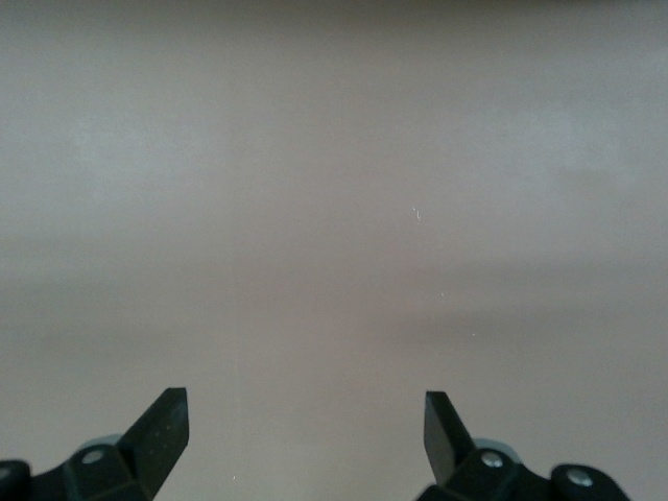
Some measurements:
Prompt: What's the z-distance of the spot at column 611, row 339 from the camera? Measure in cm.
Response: Its depth is about 60.5cm.

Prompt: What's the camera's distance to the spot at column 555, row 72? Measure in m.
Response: The camera is 0.546m from the spot at column 555, row 72.

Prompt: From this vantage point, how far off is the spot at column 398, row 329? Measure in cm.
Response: Estimated at 59.3cm.

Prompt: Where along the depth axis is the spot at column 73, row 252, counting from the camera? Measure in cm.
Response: Close to 56.1cm.

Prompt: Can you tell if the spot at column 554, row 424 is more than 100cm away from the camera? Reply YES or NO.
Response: NO

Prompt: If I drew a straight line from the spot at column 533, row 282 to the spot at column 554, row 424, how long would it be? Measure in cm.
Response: It comes to 23.1cm.

